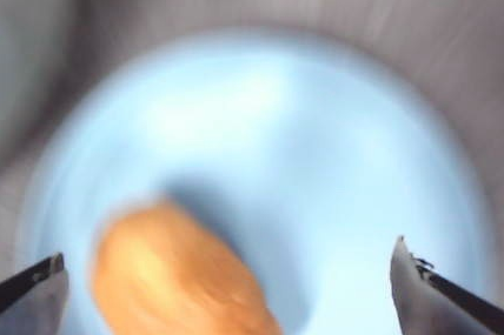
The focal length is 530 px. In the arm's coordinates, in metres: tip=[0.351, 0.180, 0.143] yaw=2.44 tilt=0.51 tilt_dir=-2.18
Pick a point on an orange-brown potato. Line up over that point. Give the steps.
Orange-brown potato: pixel (181, 305)
Where the gripper would land: (239, 257)
Offset right in the image ≈ -0.021 m
Offset up in the image ≈ -0.018 m
Image right, in the arm's axes = (cos(yaw), sin(yaw)) = (cos(2.44), sin(2.44)) = (-0.764, 0.645)
Image up, in the arm's axes = (-sin(yaw), cos(yaw)) = (-0.645, -0.764)
Move = offset right × image right + offset up × image up = -0.021 × (-0.764, 0.645) + (-0.018) × (-0.645, -0.764) = (0.028, 0.000) m
New position = tip + move = (0.351, 0.180) + (0.028, 0.000) = (0.379, 0.180) m
Distance to move = √(0.028² + 0.000²) = 0.028 m
Lined up to begin with (within 0.02 m)? 0.028 ≥ 0.02, so no
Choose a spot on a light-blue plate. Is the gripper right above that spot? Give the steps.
Light-blue plate: pixel (284, 136)
Where the gripper would land: (239, 257)
Offset right in the image ≈ 0.019 m
Offset up in the image ≈ 0.054 m
Image right, in the arm's axes = (cos(yaw), sin(yaw)) = (cos(2.44), sin(2.44)) = (-0.764, 0.645)
Image up, in the arm's axes = (-sin(yaw), cos(yaw)) = (-0.645, -0.764)
Move = offset right × image right + offset up × image up = 0.019 × (-0.764, 0.645) + 0.054 × (-0.645, -0.764) = (-0.049, -0.029) m
New position = tip + move = (0.351, 0.180) + (-0.049, -0.029) = (0.302, 0.151) m
Distance to move = √((-0.049)² + (-0.029)²) = 0.057 m
Lined up (within 0.02 m)? 0.057 ≥ 0.02, so no
